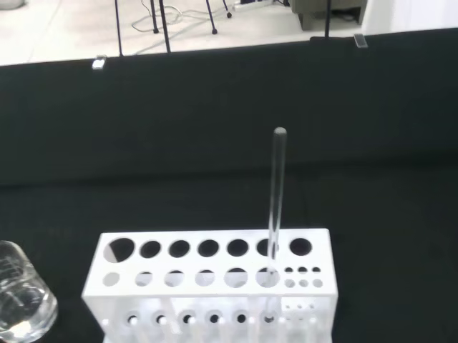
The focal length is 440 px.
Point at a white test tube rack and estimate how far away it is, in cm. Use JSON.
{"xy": [215, 275], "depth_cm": 40.3}
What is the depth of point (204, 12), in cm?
259.7
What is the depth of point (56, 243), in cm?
55.3
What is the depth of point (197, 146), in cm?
65.9
